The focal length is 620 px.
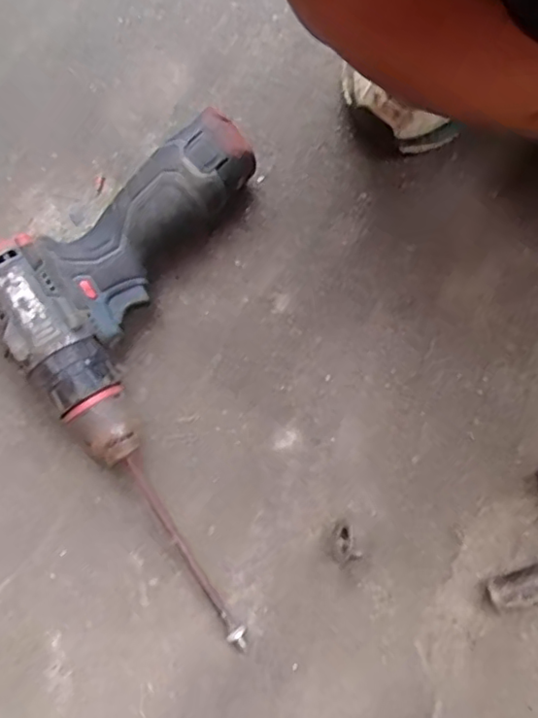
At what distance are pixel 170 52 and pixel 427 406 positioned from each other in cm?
31.0

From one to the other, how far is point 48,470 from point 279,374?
16.4 centimetres

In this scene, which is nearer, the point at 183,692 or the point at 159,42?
the point at 183,692

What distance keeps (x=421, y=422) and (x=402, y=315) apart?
7.2 cm

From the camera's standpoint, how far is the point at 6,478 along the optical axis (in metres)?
0.392

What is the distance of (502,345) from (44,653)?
35.2cm

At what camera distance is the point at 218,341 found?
0.416 meters

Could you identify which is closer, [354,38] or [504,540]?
[354,38]

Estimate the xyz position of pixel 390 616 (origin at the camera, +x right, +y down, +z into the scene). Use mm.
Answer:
(75, 159, 387)

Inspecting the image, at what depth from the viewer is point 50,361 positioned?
1.173 ft

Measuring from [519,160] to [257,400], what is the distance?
253 millimetres

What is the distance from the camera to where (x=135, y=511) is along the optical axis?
0.394m

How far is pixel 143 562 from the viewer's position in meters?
0.386

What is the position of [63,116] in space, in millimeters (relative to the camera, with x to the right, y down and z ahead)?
(-147, -173, 433)

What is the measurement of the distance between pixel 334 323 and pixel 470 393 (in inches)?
3.95

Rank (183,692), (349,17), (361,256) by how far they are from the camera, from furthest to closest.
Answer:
(361,256), (183,692), (349,17)

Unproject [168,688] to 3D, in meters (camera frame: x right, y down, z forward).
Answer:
(-0.061, 0.200, 0.374)

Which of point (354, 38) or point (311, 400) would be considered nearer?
point (354, 38)

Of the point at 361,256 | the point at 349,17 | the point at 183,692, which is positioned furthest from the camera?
the point at 361,256

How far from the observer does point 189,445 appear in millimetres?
401

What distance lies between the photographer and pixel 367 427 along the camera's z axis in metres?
0.408

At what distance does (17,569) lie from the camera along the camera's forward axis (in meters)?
0.380

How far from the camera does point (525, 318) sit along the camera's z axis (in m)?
0.423
